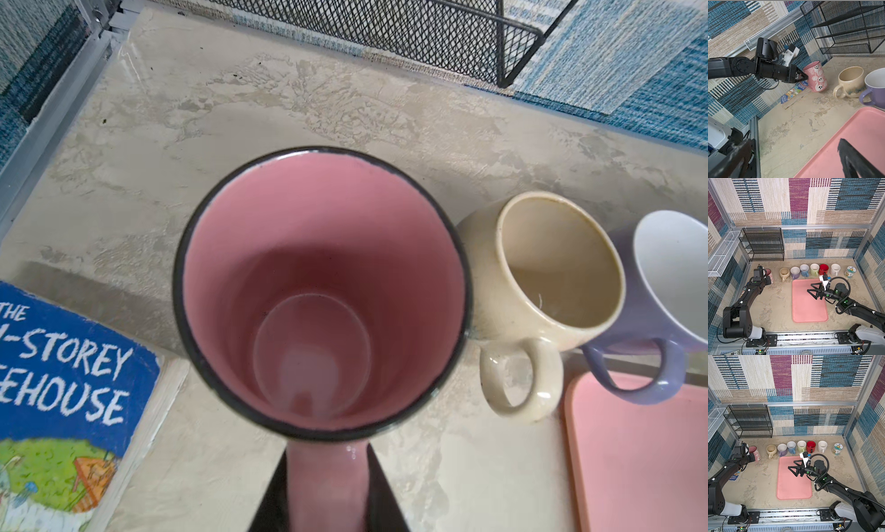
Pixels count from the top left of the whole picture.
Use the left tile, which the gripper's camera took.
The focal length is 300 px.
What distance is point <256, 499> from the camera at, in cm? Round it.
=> About 19 cm
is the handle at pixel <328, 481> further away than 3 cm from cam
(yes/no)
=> Yes
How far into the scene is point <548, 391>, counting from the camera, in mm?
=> About 174 mm
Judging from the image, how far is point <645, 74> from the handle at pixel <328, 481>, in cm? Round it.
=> About 52 cm
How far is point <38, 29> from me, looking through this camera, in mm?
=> About 264 mm
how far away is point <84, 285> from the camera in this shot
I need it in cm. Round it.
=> About 20 cm
